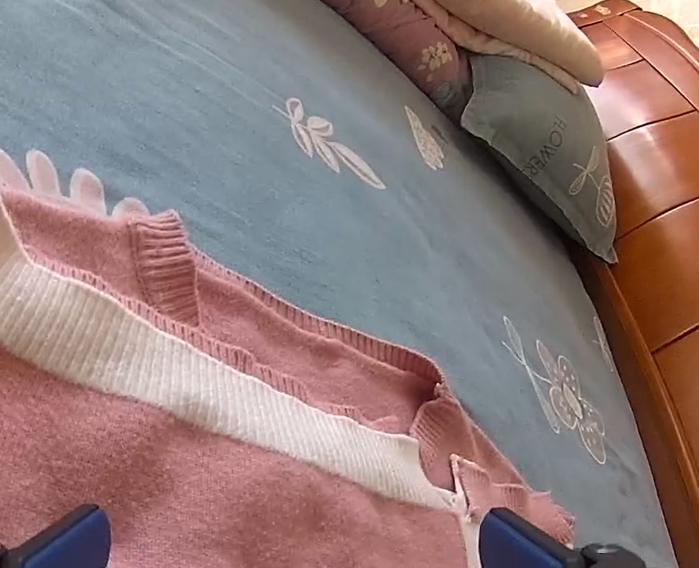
<question>Give an estimate of the distance between the point at (159, 44) and the point at (355, 370). Measure in m.</question>
<answer>0.264 m</answer>
<question>which of the point at (178, 192) and the point at (159, 44) does the camera see from farther away</question>
<answer>the point at (159, 44)</answer>
<question>I need to know which of the point at (70, 107) and the point at (581, 125) is farther from the camera.</question>
<answer>the point at (581, 125)</answer>
